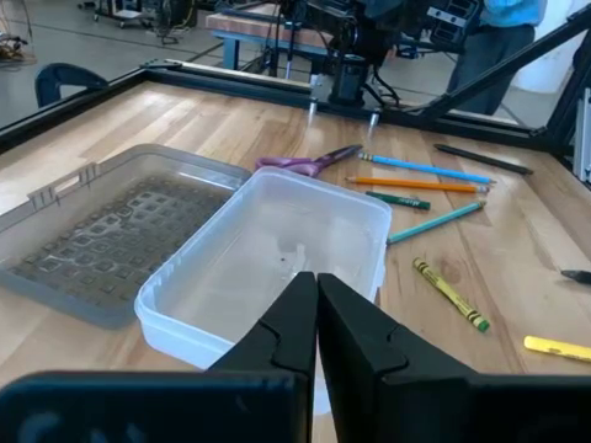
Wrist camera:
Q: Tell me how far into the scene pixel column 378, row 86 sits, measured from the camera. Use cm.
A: about 74.8 centimetres
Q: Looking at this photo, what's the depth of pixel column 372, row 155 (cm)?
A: about 55.3 centimetres
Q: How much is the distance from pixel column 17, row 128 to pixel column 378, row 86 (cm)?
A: about 58.0 centimetres
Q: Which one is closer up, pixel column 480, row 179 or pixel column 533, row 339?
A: pixel column 533, row 339
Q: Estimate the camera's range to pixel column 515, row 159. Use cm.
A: about 63.7 centimetres
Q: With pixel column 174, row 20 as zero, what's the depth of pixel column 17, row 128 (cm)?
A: about -362.8 centimetres
